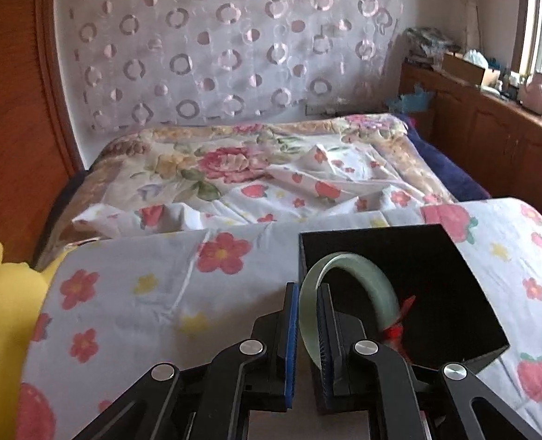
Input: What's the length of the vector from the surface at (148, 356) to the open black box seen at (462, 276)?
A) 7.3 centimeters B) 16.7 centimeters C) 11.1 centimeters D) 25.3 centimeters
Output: D
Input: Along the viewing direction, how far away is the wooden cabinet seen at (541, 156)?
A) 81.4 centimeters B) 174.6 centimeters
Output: A
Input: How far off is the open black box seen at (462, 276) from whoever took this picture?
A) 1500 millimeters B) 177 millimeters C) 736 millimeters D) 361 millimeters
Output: B
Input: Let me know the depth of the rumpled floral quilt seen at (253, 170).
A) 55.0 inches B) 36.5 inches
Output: B
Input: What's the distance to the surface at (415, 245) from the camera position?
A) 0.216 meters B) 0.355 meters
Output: A
